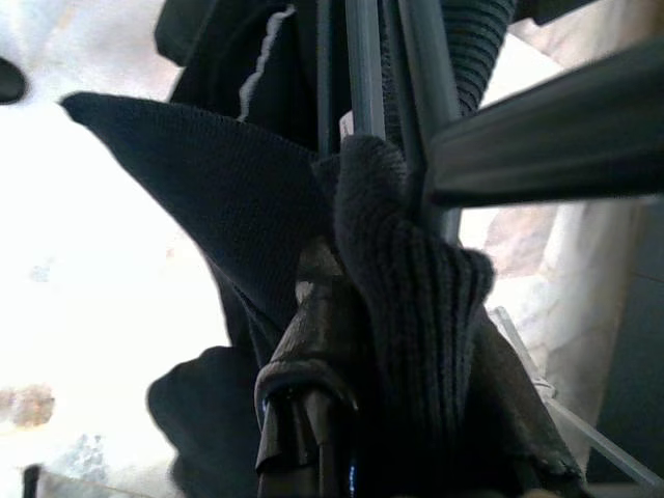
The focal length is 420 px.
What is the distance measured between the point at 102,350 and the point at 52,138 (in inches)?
14.90

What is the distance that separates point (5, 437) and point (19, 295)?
265mm

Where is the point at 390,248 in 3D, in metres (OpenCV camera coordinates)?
(0.008, 0.001, 0.058)

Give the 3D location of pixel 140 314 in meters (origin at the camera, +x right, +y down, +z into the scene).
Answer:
(-0.359, 0.131, 0.780)

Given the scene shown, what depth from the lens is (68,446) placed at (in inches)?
30.96

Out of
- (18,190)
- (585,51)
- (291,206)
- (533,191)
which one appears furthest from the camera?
(585,51)

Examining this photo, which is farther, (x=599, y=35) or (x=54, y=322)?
(x=599, y=35)

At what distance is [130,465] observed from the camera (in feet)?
2.760

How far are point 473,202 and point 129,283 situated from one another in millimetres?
800

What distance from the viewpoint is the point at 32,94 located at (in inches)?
24.88

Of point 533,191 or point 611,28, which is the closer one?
point 533,191

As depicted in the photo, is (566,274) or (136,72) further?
(566,274)

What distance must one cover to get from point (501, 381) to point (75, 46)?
0.778 meters

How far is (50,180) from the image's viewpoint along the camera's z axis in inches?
26.51

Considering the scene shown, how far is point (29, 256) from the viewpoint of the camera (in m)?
0.691

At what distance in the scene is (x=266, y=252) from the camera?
0.105m

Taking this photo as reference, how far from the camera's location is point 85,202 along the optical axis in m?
0.700

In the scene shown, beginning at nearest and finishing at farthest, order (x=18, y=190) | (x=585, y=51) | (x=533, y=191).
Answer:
(x=533, y=191) → (x=18, y=190) → (x=585, y=51)

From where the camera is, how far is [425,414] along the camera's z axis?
0.180ft

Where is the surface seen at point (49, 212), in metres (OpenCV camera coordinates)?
(-0.466, -0.053, 0.685)

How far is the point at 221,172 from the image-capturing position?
10.8 cm

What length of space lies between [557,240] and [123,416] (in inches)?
44.48

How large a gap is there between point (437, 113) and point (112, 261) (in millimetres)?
786
